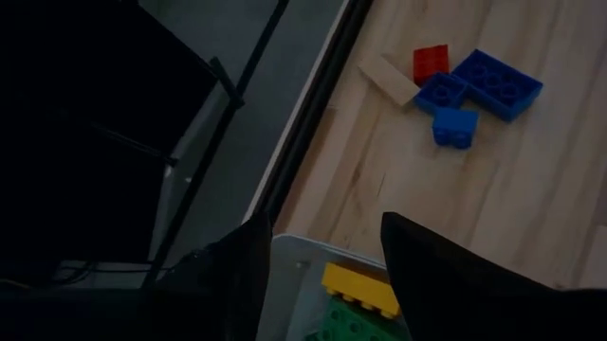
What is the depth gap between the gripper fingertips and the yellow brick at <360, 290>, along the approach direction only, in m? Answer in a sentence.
The approach depth from the fingertips to the yellow brick at <360, 290> is about 0.098 m.
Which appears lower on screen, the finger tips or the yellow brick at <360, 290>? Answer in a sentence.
The yellow brick at <360, 290> is lower in the image.
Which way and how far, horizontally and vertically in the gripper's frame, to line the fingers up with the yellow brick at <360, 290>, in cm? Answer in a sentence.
To line the gripper up with the yellow brick at <360, 290> in its own frame, it should move 3.3 cm right and 11.3 cm down.
